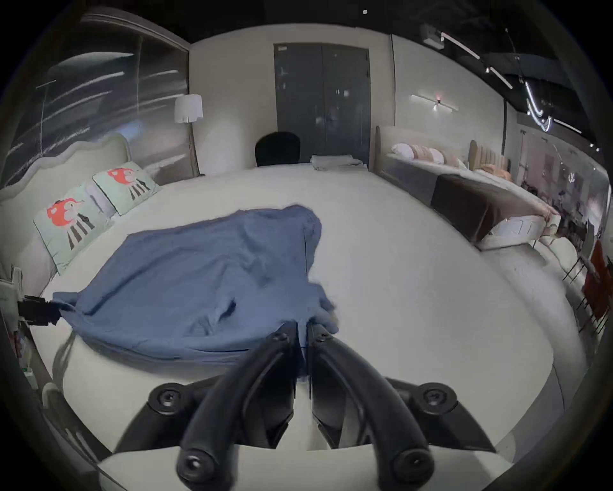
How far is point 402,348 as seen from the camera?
173mm

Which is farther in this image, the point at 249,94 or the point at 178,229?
the point at 249,94

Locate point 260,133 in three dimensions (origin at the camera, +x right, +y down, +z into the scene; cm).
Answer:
(-68.4, -165.6, 228.8)

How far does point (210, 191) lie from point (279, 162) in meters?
1.141

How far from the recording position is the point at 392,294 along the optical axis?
0.797 ft

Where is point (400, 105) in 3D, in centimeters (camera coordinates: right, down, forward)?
(151.6, -228.2, 209.3)

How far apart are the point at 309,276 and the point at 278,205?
322 millimetres

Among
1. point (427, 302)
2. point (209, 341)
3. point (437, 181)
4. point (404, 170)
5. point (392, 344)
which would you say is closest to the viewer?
point (209, 341)

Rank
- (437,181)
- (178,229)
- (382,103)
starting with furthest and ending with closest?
1. (382,103)
2. (437,181)
3. (178,229)

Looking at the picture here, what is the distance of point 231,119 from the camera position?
209.8 cm

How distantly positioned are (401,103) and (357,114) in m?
0.835

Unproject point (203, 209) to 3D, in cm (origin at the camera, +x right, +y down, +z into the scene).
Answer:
(-36.1, -13.0, 56.1)

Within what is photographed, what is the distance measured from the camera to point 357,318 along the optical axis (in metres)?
0.214

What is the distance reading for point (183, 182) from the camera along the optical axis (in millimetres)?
1097

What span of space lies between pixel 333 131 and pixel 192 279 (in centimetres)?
285.8

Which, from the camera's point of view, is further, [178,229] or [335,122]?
[335,122]

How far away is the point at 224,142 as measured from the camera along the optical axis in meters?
2.254

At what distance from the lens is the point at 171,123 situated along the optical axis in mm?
1570

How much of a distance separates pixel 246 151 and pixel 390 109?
2384 millimetres

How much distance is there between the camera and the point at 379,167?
255.2 centimetres

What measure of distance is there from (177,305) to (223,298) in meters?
0.079

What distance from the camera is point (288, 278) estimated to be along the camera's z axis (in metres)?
0.257

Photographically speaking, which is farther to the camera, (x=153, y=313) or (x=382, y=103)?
(x=382, y=103)
